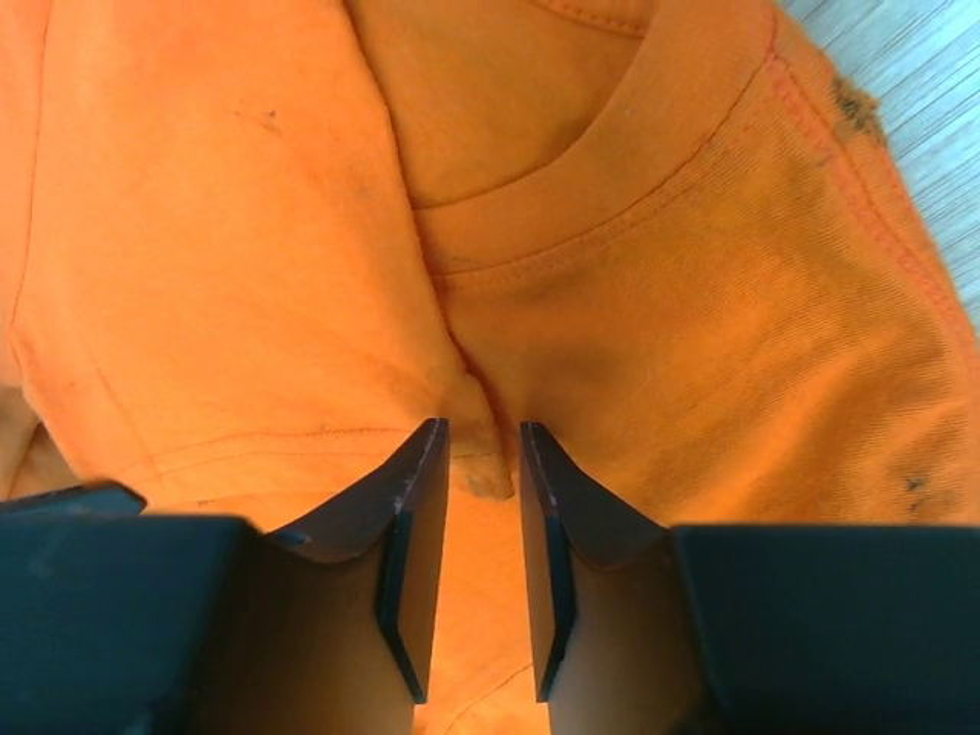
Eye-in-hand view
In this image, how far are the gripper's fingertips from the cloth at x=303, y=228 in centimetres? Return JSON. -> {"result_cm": 6.8}
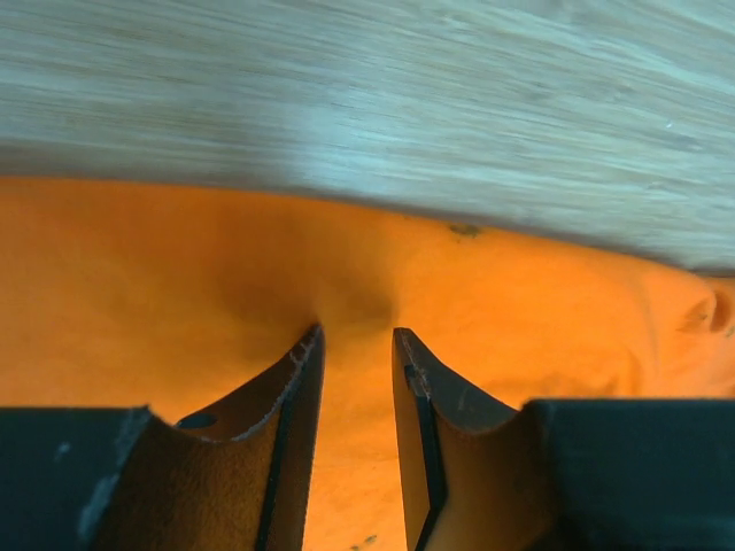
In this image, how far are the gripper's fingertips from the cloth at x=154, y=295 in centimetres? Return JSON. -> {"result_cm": 6.3}
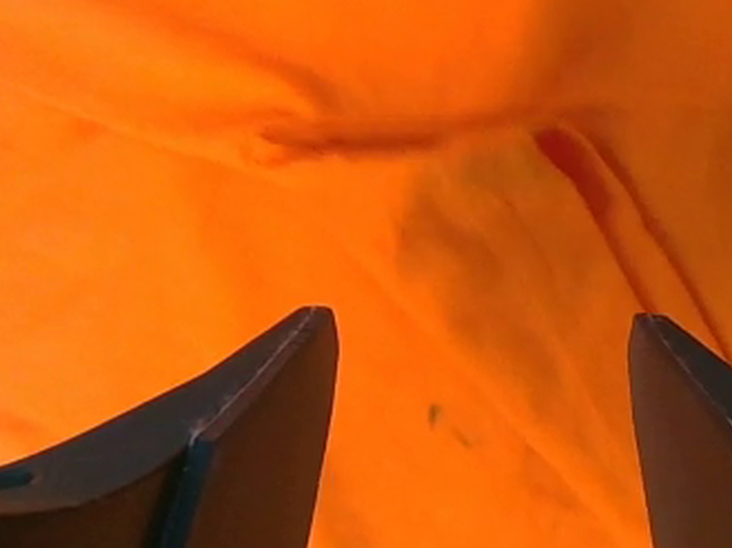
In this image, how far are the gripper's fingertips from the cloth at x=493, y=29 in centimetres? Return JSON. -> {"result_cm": 6.1}
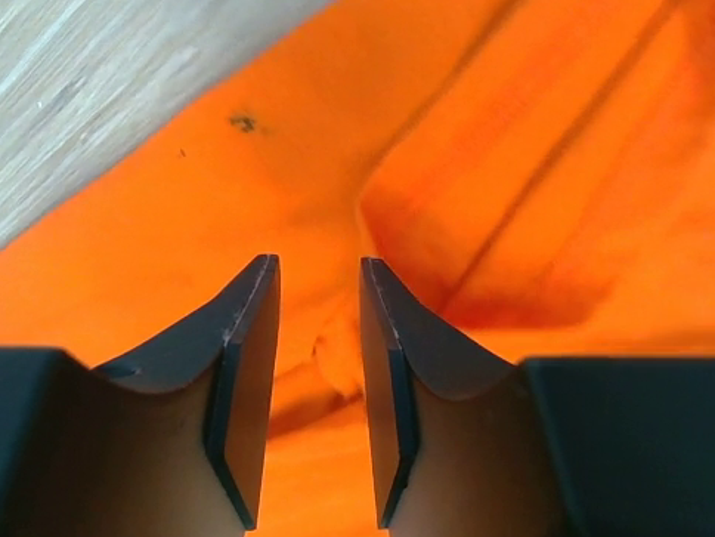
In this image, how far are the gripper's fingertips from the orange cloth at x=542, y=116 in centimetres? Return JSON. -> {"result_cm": 8.1}
